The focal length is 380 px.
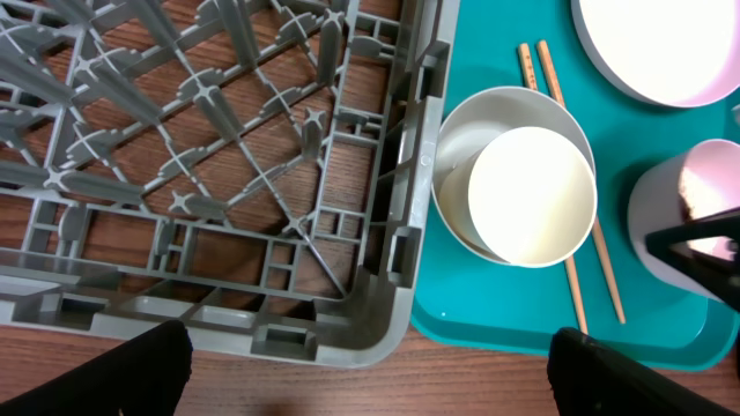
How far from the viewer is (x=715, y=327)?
12.53 inches

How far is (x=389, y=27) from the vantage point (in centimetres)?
27.1

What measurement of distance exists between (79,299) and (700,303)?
1.476 ft

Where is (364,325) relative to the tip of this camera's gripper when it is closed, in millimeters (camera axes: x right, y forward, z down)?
(-2, 107, 29)

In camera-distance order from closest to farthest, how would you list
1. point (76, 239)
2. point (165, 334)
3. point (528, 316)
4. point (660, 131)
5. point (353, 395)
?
point (165, 334), point (76, 239), point (353, 395), point (528, 316), point (660, 131)

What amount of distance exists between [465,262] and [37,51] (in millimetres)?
318

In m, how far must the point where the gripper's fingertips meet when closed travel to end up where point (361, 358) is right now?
0.084

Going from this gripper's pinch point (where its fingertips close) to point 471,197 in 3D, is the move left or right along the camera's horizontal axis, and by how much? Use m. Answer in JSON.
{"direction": "right", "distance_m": 0.054}

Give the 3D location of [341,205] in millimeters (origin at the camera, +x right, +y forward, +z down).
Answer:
(-21, 271, -3)

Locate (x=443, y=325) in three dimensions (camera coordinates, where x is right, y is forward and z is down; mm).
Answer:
(53, 277, 86)

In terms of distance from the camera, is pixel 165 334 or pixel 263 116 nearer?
pixel 165 334

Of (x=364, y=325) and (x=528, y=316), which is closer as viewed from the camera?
(x=364, y=325)

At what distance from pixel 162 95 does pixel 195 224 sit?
0.095 m

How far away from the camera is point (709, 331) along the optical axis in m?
0.320

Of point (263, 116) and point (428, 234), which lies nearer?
point (263, 116)

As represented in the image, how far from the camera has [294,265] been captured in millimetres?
253

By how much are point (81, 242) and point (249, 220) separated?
101 mm

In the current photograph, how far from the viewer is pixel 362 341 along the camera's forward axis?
183mm

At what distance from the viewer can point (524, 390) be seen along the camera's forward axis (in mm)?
295

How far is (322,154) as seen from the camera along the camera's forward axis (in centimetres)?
26.8

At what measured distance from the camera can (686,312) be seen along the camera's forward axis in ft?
1.052

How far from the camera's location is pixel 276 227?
0.264 metres

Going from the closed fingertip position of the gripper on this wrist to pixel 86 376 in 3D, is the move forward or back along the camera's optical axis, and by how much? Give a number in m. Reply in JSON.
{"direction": "back", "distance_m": 0.031}

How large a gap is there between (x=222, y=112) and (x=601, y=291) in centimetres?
31.2

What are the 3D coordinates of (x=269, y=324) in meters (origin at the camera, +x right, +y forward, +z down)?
(-0.051, 0.189, 0.058)

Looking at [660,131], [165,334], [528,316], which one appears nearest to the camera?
[165,334]

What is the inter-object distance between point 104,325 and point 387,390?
19.2 cm
